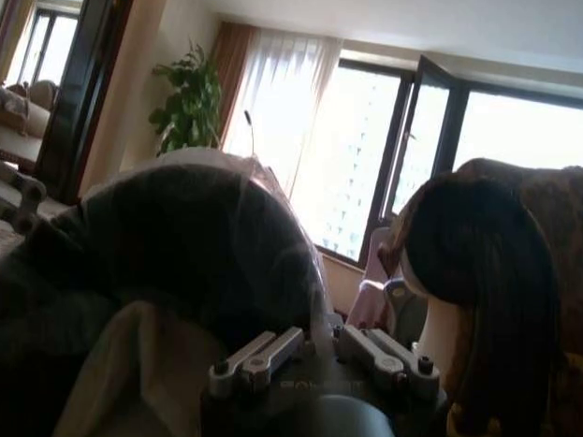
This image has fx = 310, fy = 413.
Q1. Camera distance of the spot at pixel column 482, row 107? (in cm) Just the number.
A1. 323.4

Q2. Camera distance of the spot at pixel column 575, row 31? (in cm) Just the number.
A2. 231.2

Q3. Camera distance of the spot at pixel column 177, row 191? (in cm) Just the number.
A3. 22.0

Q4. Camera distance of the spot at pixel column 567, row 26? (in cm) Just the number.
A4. 230.4

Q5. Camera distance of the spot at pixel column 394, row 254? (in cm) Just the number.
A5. 69.5

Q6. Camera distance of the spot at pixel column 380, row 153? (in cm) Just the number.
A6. 349.9

